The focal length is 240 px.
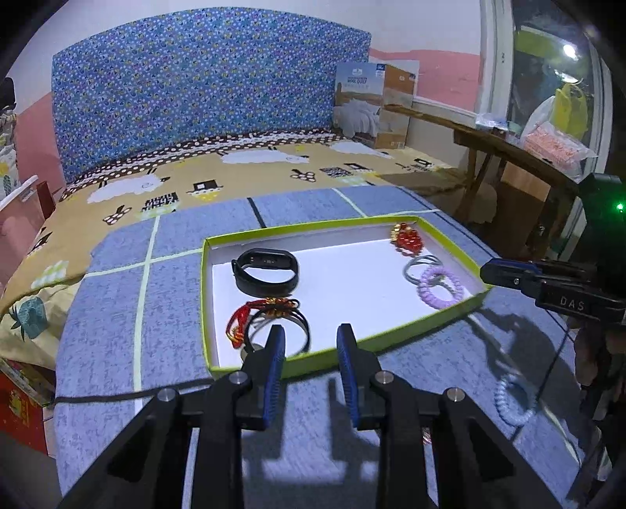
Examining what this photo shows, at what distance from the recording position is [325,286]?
0.234 meters

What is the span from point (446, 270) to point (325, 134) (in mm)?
1371

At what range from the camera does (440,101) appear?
1.015 metres

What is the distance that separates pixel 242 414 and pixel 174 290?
19.2cm

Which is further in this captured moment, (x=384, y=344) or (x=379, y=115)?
(x=379, y=115)

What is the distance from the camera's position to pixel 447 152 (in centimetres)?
110.0

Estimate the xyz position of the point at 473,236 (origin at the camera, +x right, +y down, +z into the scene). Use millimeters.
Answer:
(287, -57, 350)

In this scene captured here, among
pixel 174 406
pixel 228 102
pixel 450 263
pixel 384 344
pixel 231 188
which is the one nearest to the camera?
pixel 174 406

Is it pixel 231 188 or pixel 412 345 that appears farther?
pixel 231 188

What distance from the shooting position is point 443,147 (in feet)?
3.630

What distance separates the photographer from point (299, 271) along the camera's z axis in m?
0.249

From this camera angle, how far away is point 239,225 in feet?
1.033

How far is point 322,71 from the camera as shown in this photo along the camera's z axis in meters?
1.112

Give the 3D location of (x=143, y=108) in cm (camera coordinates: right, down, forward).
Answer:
(-83.7, -81.0, 78.6)

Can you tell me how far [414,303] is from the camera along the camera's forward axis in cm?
22.4

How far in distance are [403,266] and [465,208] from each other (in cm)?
73.4

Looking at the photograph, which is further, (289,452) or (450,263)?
(450,263)

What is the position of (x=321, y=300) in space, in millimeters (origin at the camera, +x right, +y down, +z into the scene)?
(11, 29, 219)

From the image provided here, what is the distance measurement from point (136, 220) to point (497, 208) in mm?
1479

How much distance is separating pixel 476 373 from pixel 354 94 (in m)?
1.449

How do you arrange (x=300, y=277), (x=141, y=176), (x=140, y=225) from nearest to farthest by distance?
(x=300, y=277) → (x=140, y=225) → (x=141, y=176)

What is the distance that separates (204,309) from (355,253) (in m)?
0.181

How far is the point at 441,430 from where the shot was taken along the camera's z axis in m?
0.057
